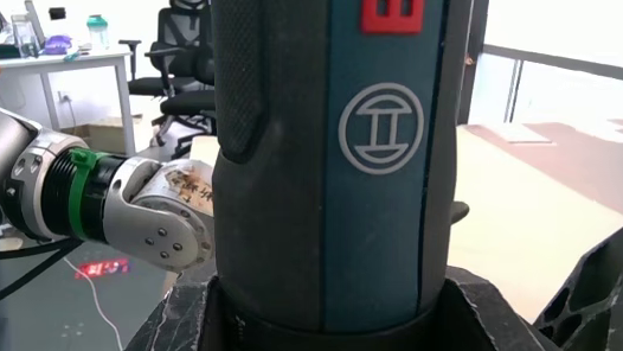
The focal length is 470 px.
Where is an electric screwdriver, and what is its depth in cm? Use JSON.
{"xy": [341, 33], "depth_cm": 5.7}
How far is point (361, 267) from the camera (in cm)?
6.5
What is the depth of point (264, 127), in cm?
6.2
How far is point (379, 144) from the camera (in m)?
0.061
